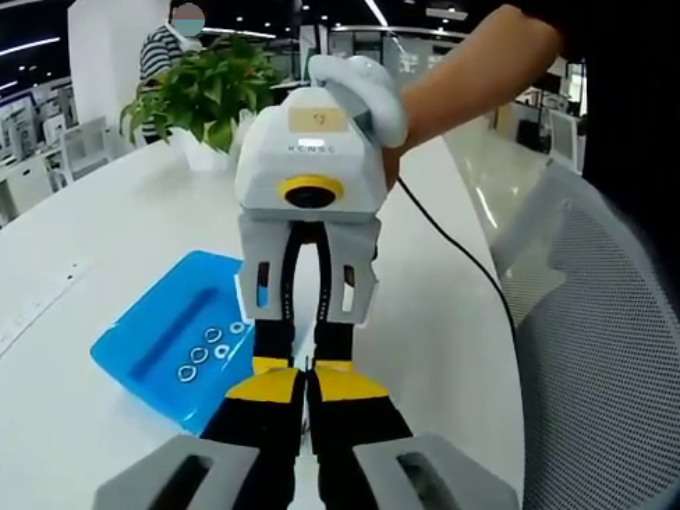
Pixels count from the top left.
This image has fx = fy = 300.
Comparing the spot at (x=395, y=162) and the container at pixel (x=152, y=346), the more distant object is the container at pixel (x=152, y=346).
